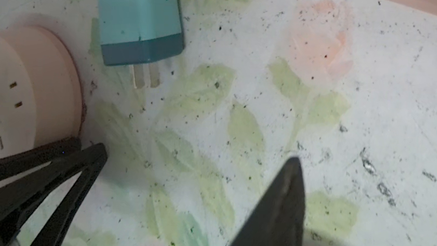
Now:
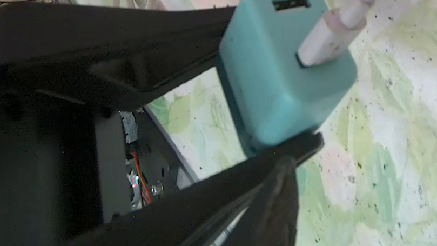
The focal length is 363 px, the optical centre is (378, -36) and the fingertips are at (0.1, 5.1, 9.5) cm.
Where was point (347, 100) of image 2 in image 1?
[148, 189]
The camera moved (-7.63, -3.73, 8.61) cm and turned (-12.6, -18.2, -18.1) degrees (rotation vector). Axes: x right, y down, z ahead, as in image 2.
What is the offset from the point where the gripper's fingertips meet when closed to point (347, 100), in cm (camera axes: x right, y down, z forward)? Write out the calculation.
In image 1: (148, 189)
Lens distortion: small
Corrected for the turn = (148, 189) rotated by (12.6, 18.2, 18.1) degrees = (263, 21)
Parallax in x = 263 - 347 = -84 px
Pixels from centre = 263 - 378 = -115 px
Depth = (focal length × move right - pixels from centre × move ahead) / parallax = (363 × (-7.63) - (-115) × 8.61) / (-84) = (-2769.69 - (-990.15)) / (-84) = -1779.54 / (-84) = 21.2 cm
Right of the camera ≈ -1.8 cm
Down from the camera ≈ 7.4 cm
From the fingertips = (right, down, depth) - fingertips = (-1.8, 7.4, 21.2) - (0.1, 5.1, 9.5) = (-1.9, 2.3, 11.7) cm
Would the fingertips close on that exact spot? no
